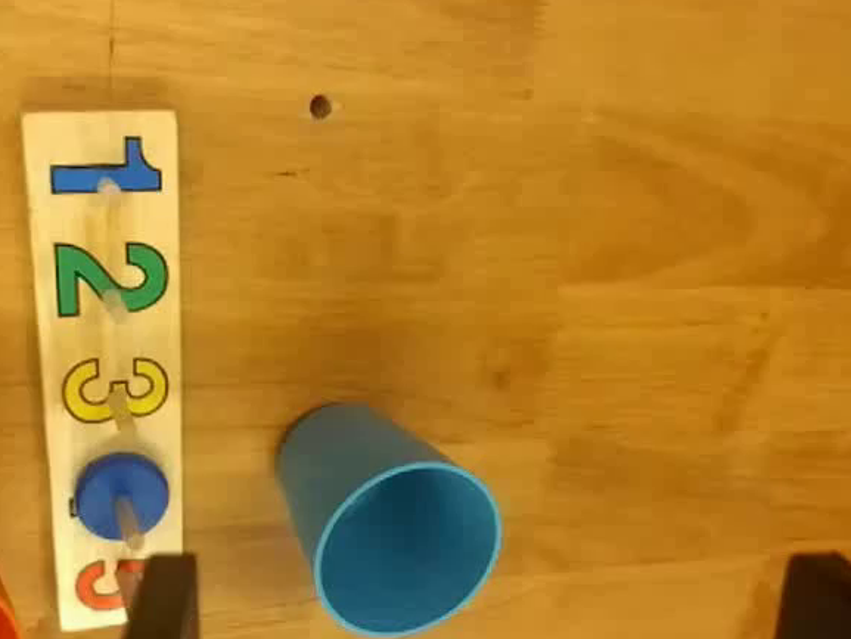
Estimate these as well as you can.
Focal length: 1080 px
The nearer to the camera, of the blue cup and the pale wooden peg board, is the pale wooden peg board.
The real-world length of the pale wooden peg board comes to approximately 21.5 cm.
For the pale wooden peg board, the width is 5.5 cm.
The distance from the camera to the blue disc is 43.3 cm.
